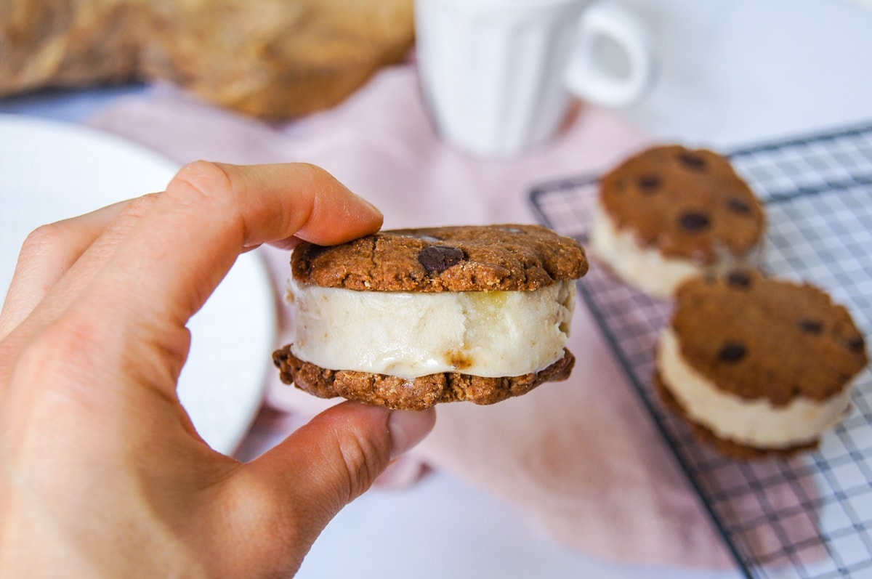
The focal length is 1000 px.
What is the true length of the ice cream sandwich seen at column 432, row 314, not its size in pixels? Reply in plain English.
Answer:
It's about 0.069 m long.
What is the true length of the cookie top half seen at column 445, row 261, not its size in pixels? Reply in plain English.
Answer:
It's about 0.065 m long.
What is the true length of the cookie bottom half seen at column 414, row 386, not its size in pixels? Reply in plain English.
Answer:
It's about 0.064 m long.
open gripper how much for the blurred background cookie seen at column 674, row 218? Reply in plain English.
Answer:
It measures about 0.066 m.
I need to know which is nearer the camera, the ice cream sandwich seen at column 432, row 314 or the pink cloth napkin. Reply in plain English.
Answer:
The nearer one is the ice cream sandwich.
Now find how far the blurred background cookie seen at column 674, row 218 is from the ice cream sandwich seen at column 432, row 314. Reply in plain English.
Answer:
Somewhere around 0.183 m.
